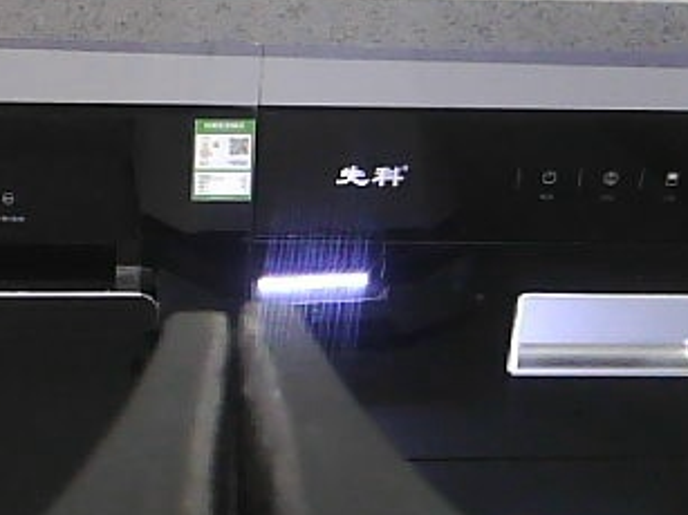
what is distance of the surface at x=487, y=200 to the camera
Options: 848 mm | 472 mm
848 mm

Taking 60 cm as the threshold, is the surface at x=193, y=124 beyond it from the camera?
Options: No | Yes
Yes

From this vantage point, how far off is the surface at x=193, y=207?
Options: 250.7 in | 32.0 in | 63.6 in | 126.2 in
32.0 in

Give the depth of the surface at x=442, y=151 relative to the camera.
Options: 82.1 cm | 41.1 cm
82.1 cm

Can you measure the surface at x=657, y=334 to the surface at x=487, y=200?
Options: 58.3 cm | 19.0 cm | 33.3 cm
19.0 cm

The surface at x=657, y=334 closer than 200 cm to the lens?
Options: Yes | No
Yes

